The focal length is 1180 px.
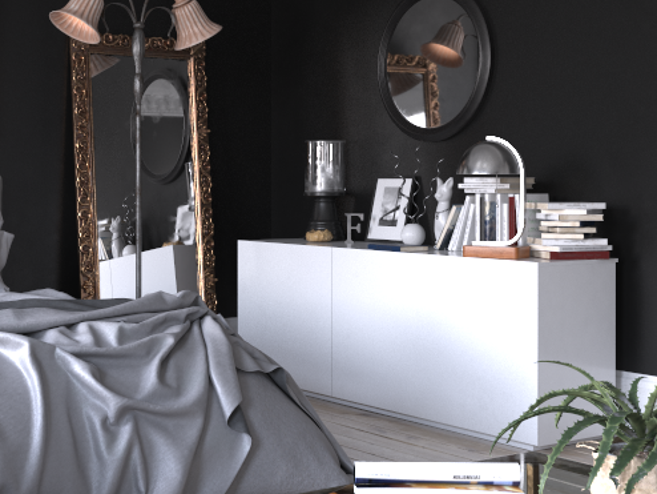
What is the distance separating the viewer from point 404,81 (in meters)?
7.08

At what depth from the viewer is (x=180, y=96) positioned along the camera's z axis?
7.62 metres

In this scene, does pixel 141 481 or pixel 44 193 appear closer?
pixel 141 481

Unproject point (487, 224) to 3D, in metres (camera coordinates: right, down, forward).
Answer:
(0.80, -0.12, 6.14)

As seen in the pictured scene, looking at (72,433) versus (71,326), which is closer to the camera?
(72,433)

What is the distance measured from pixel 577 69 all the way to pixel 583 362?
1495 mm

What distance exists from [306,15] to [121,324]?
3.78 meters

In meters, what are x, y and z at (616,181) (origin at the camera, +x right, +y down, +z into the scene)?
(1.41, -0.33, 5.99)

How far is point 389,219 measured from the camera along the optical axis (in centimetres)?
716

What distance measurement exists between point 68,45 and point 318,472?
11.9 feet

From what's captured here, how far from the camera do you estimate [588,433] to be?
5805mm

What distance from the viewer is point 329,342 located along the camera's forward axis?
6.72 m

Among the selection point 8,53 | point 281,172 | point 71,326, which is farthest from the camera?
point 281,172

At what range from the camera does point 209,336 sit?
4.72 meters

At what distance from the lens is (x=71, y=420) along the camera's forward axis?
4.22 metres

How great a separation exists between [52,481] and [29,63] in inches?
142

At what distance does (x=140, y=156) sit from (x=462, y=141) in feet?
6.04

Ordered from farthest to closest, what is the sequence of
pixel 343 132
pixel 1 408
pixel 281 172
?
pixel 281 172 > pixel 343 132 > pixel 1 408

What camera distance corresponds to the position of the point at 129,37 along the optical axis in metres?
7.37

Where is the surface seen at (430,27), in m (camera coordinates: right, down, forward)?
(0.59, -1.28, 6.89)

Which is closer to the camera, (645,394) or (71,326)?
(71,326)

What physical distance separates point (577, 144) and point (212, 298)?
2.69m

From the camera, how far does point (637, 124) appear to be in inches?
231
